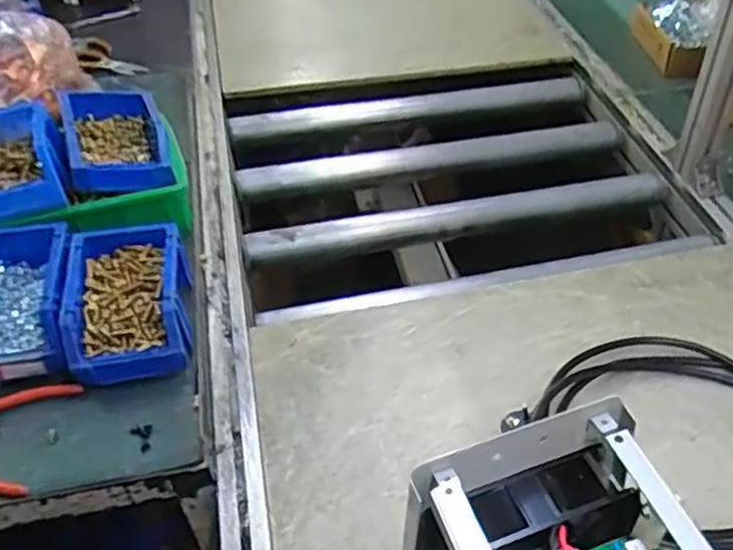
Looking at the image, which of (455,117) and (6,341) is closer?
(6,341)

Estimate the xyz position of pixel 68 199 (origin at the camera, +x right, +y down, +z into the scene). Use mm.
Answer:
(-316, -77, 820)

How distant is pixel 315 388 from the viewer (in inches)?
28.01

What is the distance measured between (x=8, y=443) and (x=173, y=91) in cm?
69.2

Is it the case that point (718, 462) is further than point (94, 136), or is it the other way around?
point (94, 136)

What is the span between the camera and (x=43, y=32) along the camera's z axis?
1.10m

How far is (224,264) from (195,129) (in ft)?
1.12

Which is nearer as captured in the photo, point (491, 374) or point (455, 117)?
point (491, 374)

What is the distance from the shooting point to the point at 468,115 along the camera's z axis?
47.67 inches

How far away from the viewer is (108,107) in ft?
3.01

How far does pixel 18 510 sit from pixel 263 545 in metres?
0.21

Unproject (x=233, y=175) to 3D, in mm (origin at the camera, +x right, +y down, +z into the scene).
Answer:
(-182, -136, 1040)

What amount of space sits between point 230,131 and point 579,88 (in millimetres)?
580

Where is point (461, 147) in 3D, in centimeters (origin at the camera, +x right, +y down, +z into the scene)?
(14.9, -19.4, 109.3)

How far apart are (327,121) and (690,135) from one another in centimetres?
57.1

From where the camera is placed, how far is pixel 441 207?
95.9 centimetres

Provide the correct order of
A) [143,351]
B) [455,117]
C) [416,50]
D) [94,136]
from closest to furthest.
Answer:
[143,351], [94,136], [455,117], [416,50]

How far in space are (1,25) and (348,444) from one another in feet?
2.52

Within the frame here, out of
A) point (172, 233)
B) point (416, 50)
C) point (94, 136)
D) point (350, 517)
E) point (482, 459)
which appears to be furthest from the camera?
point (416, 50)

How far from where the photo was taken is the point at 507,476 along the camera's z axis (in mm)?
386

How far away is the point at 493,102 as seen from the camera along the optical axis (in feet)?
3.95

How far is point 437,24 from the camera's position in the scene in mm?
1489

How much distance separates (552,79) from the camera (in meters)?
1.21
